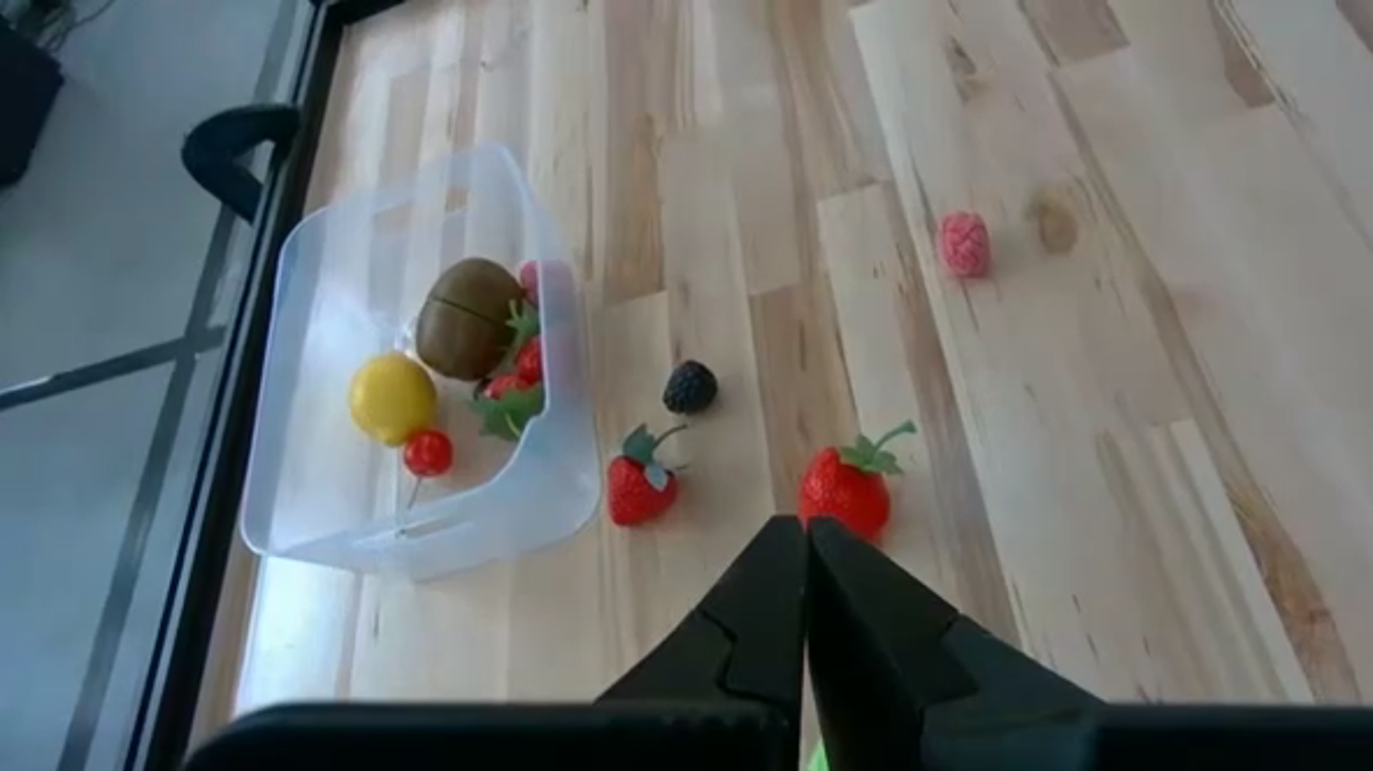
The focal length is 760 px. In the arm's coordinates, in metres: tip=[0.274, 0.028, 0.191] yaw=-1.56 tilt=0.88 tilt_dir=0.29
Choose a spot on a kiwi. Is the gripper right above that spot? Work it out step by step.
Kiwi: at (465, 314)
Where the gripper would land: (944, 716)
Offset right in the picture ≈ -0.216 m
Offset up in the picture ≈ 0.198 m
Picture right, in the arm's axes = (cos(yaw), sin(yaw)) = (cos(-1.56), sin(-1.56)) = (0.011, -1.000)
Picture up, in the arm's axes = (-sin(yaw), cos(yaw)) = (1.000, 0.011)
Move = offset right × picture right + offset up × picture up = -0.216 × (0.011, -1.000) + 0.198 × (1.000, 0.011) = (0.196, 0.218) m
New position = tip + move = (0.274, 0.028) + (0.196, 0.218) = (0.470, 0.246) m
Distance to move = √(0.196² + 0.218²) = 0.293 m
Lined up (within 0.02 m)? 0.293 ≥ 0.02, so no
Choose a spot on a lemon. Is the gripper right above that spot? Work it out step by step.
Lemon: at (391, 398)
Where the gripper would land: (944, 716)
Offset right in the picture ≈ -0.250 m
Offset up in the picture ≈ 0.154 m
Picture right, in the arm's axes = (cos(yaw), sin(yaw)) = (cos(-1.56), sin(-1.56)) = (0.011, -1.000)
Picture up, in the arm's axes = (-sin(yaw), cos(yaw)) = (1.000, 0.011)
Move = offset right × picture right + offset up × picture up = -0.250 × (0.011, -1.000) + 0.154 × (1.000, 0.011) = (0.151, 0.252) m
New position = tip + move = (0.274, 0.028) + (0.151, 0.252) = (0.425, 0.280) m
Distance to move = √(0.151² + 0.252²) = 0.294 m
Lined up (within 0.02 m)? 0.294 ≥ 0.02, so no
